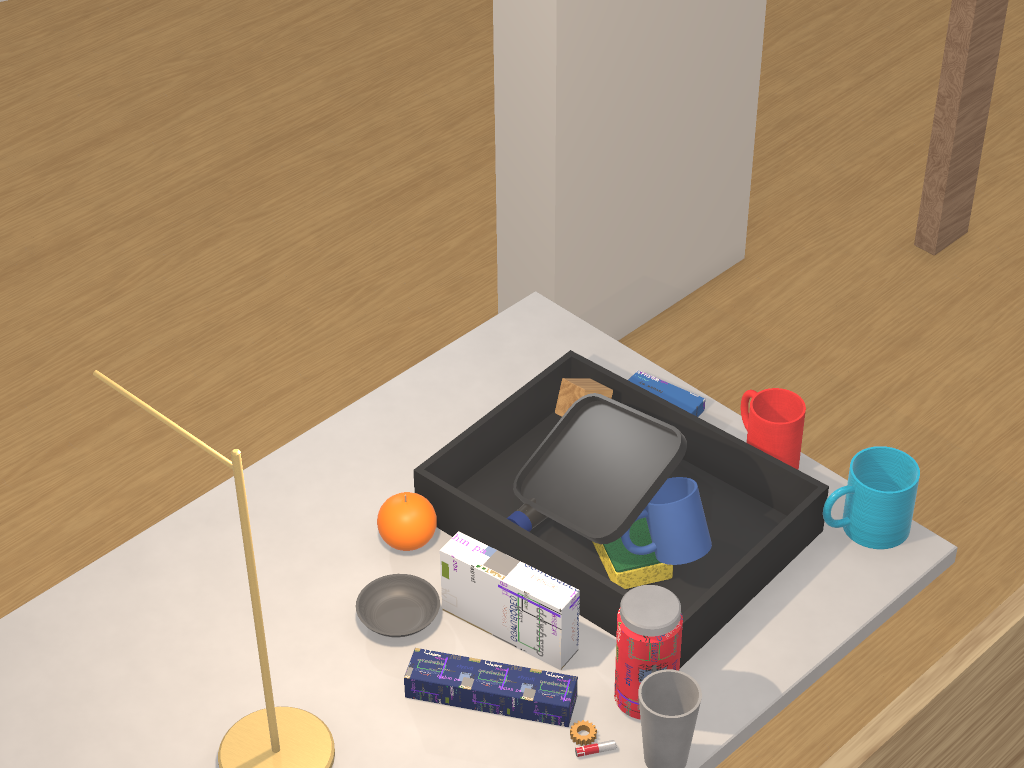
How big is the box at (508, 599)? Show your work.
Real size ≈ 17.7 cm
Edges: (440, 565), (578, 634)
Size in the image = √((578 - 440)² + (634 - 565)²) = 154 px
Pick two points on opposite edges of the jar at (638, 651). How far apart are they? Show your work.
Real size ≈ 6.9 cm
Edges: (616, 651), (680, 653)
Size in the image = √((680 - 616)² + (653 - 651)²) = 64 px
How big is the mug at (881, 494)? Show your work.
Real size ≈ 12.3 cm
Edges: (853, 540), (907, 454)
Size in the image = √((907 - 853)² + (540 - 454)²) = 102 px
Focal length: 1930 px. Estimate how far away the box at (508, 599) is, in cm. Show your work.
Depth = focal length × real size / size in the image = 1930 × 17.7 / 154 = 221.8 cm
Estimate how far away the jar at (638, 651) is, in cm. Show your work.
Depth = focal length × real size / size in the image = 1930 × 6.9 / 64 = 208.1 cm
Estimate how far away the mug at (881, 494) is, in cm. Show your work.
Depth = focal length × real size / size in the image = 1930 × 12.3 / 102 = 232.7 cm
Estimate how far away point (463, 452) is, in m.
2.40
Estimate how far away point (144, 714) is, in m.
2.15
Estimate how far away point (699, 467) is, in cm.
244.3
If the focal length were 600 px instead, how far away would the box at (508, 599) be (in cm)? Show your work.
Depth = focal length × real size / size in the image = 600 × 17.7 / 154 = 69.0 cm
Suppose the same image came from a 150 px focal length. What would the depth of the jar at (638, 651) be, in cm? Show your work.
Depth = focal length × real size / size in the image = 150 × 6.9 / 64 = 16.2 cm
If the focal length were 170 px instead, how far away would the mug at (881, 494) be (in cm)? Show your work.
Depth = focal length × real size / size in the image = 170 × 12.3 / 102 = 20.5 cm
